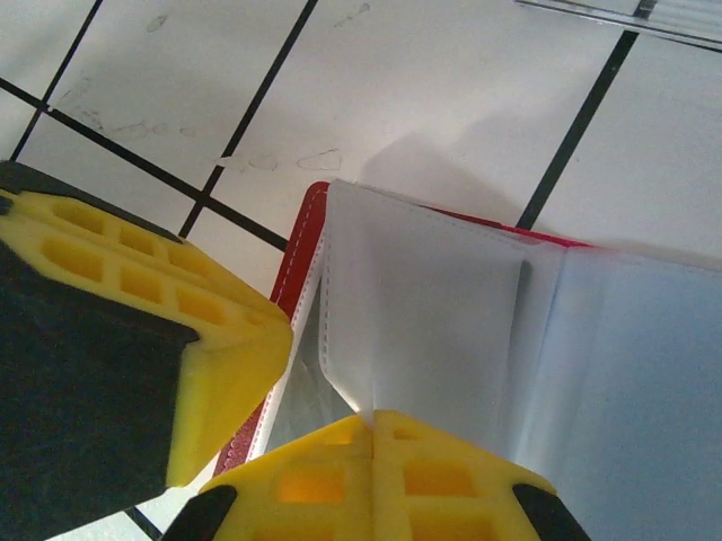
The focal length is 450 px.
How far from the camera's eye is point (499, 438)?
112 millimetres

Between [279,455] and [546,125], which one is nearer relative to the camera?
[279,455]

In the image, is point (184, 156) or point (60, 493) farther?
point (184, 156)

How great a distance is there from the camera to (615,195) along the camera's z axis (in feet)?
0.377

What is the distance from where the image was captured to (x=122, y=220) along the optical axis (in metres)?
0.101

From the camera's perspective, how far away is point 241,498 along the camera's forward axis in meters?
0.061

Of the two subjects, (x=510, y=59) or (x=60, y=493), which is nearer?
(x=60, y=493)

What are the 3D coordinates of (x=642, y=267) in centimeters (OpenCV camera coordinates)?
(6.9, -0.2, 10.9)

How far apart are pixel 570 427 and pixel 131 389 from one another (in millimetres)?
96

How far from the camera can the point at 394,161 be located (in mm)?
135

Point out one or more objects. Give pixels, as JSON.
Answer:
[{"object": "clear sleeve leaf", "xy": [416, 304]}]

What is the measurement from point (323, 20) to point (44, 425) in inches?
5.63

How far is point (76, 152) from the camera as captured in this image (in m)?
0.178

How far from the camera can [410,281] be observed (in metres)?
0.124

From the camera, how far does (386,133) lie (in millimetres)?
138

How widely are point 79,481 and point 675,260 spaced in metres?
0.135

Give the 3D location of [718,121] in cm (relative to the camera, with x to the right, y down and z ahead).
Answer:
(8.9, -3.9, 11.0)

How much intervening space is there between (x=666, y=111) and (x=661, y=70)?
0.012 metres
